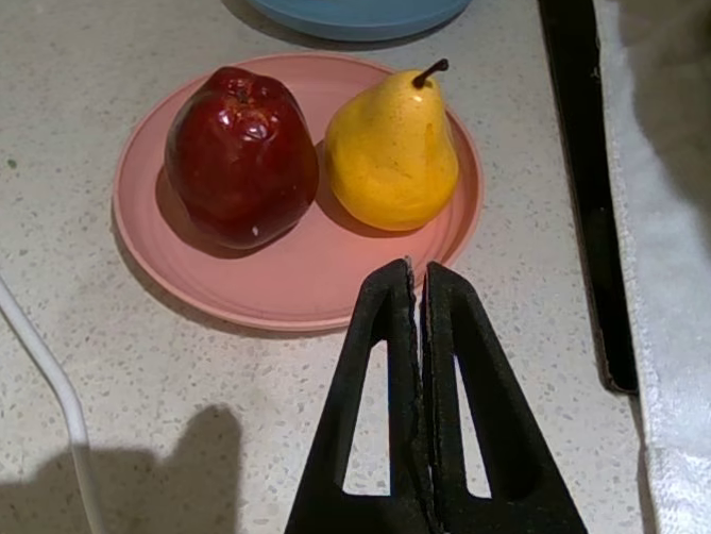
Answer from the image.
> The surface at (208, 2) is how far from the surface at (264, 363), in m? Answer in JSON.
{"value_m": 0.30}
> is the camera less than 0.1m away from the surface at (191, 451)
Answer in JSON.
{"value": false}
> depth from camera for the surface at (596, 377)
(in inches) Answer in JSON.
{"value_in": 13}
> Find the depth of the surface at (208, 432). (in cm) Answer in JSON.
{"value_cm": 32}
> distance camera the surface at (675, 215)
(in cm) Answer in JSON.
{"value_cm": 39}
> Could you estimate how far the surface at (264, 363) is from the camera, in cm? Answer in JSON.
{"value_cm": 34}
